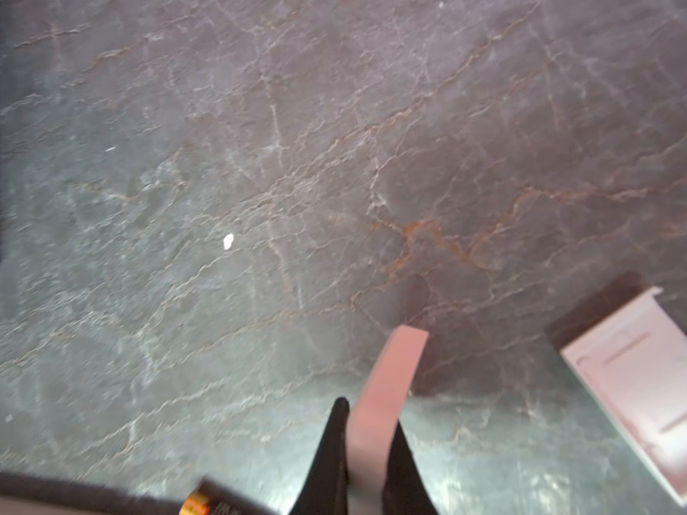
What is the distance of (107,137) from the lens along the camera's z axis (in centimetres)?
18.0

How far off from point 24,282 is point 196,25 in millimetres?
180

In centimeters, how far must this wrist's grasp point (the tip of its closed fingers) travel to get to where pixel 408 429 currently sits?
4.3

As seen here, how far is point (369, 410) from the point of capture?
0.240ft

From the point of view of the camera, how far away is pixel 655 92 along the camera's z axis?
0.108m

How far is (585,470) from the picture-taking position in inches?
4.21

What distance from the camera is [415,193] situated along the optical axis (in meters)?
0.130

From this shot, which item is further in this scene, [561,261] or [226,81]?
[226,81]

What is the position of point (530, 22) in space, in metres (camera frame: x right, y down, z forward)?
(0.083, -0.098, 0.122)

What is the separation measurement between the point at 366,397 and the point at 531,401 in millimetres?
81

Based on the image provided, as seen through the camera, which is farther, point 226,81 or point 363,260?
point 226,81

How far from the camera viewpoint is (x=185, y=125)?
16.6 centimetres

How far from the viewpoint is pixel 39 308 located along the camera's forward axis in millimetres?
184

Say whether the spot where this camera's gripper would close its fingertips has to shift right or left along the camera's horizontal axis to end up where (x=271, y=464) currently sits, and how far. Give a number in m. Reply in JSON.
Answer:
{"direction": "left", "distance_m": 0.037}

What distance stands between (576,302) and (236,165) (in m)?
0.168

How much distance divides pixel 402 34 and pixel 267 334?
15.1cm

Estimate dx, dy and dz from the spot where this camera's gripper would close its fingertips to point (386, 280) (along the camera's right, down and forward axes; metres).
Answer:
(0.016, -0.039, 0.036)

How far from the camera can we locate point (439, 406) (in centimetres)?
12.2

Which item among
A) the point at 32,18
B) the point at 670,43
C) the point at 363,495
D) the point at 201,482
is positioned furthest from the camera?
the point at 32,18

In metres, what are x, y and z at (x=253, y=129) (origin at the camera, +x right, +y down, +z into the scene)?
(-0.047, -0.064, 0.155)

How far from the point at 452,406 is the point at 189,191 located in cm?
16.4

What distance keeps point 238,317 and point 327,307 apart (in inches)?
1.86

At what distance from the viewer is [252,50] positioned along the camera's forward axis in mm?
158

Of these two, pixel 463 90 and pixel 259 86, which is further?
pixel 259 86

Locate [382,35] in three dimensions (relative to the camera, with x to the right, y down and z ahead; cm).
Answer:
(1.9, -10.2, 13.9)

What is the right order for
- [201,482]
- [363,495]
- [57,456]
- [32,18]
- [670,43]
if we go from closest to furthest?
[363,495]
[670,43]
[201,482]
[57,456]
[32,18]

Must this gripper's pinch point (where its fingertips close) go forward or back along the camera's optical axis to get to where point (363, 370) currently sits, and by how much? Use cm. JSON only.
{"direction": "forward", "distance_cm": 3.6}
